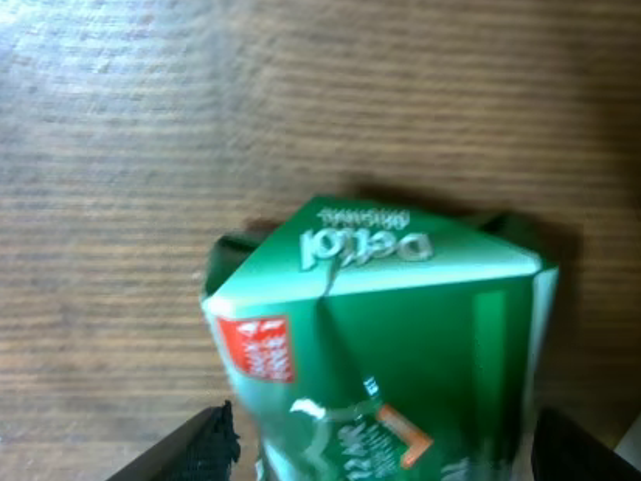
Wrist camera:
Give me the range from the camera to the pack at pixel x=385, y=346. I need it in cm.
7.8 cm.

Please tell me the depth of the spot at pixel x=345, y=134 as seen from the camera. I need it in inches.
3.6 in.

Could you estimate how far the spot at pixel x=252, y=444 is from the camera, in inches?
5.2 in.

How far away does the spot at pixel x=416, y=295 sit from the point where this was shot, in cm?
7.6 cm.

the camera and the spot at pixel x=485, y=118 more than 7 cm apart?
Yes.

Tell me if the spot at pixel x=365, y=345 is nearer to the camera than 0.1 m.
Yes.

